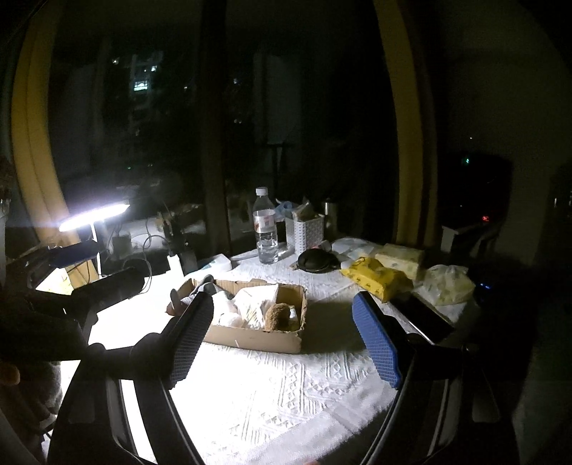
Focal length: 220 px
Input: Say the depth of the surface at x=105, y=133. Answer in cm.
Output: Depth: 43.6cm.
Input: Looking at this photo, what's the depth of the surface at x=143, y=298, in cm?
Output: That's 47.7cm.
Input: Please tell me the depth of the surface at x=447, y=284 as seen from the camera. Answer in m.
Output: Depth: 0.402m.
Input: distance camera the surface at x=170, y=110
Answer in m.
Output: 0.526m or so.
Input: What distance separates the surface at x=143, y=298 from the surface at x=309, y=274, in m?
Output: Somewhere around 0.455m.
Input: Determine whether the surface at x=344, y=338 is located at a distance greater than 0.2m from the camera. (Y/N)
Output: Y
